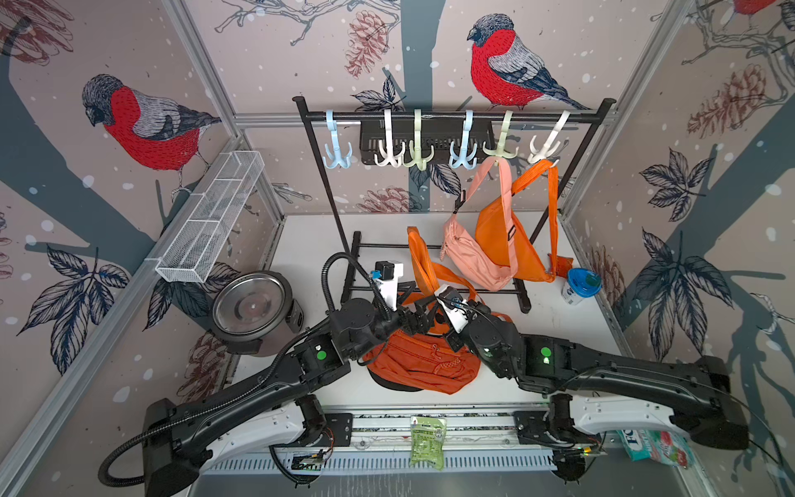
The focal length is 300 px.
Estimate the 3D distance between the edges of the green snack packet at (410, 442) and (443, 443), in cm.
8.0
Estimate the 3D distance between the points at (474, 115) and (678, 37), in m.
0.62
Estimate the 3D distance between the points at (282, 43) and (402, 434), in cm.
106.8
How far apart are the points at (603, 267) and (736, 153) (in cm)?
52.6
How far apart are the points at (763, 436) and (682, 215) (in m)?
0.45
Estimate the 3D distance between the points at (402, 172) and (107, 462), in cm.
99.3
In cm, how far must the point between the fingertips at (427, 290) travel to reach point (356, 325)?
21.7
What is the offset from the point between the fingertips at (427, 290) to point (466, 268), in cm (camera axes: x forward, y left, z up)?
29.1, -14.1, 1.8
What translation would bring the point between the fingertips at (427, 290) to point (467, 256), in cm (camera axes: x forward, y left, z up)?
28.7, -14.3, 5.7
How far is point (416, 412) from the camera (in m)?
0.78
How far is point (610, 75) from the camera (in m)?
0.88
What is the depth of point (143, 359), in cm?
63.9
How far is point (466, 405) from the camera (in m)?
0.80
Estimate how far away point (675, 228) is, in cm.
71.8
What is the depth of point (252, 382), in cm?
46.6
